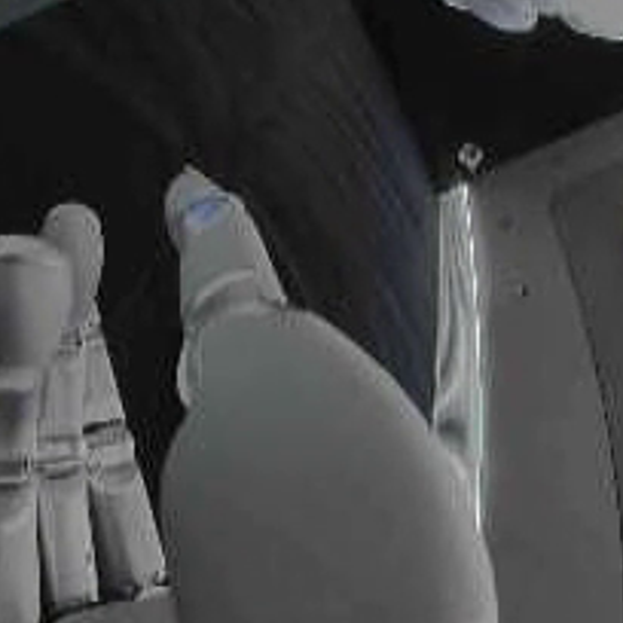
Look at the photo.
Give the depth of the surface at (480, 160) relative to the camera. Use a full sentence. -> In camera coordinates, the surface at (480, 160) has a depth of 353.8 centimeters.
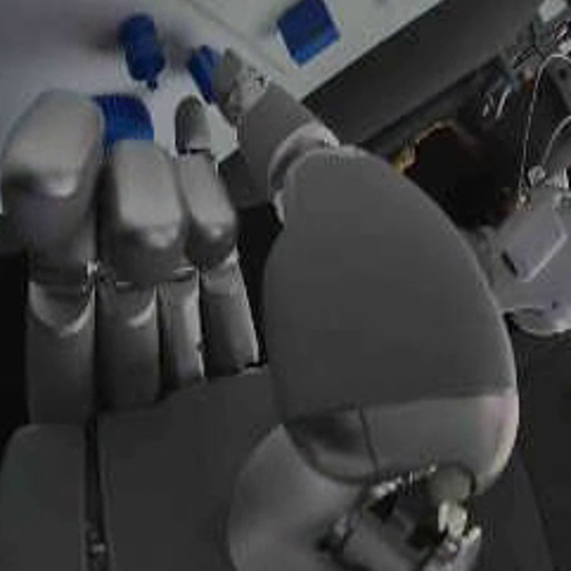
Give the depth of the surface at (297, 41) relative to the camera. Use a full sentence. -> In camera coordinates, the surface at (297, 41) has a depth of 10.9 centimeters.
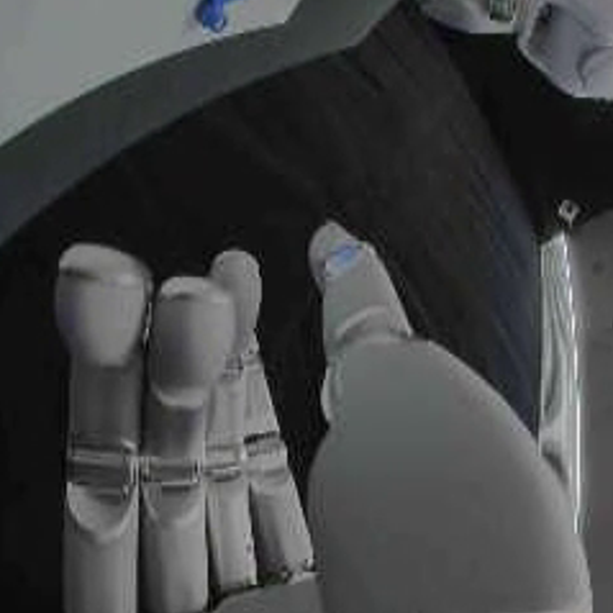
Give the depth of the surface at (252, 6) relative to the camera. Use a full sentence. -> In camera coordinates, the surface at (252, 6) has a depth of 29.7 centimeters.
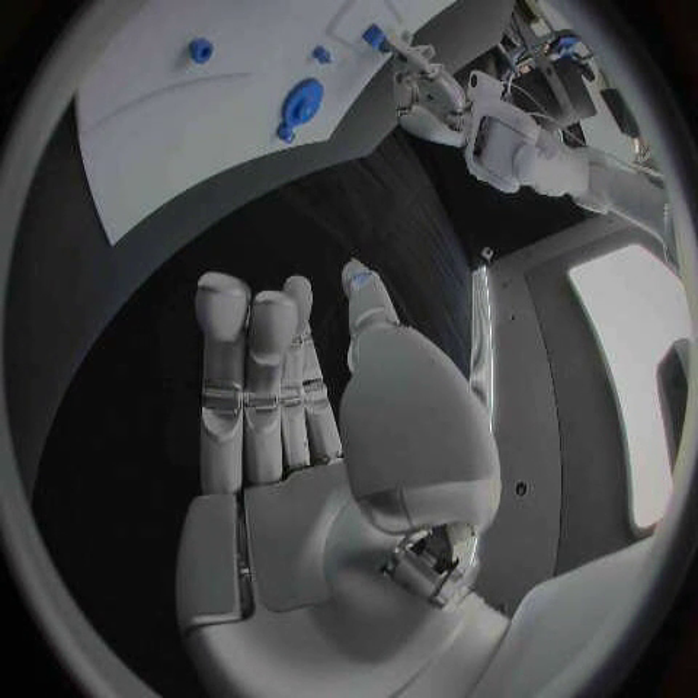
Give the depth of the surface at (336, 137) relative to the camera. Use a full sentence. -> In camera coordinates, the surface at (336, 137) has a depth of 34.1 centimeters.
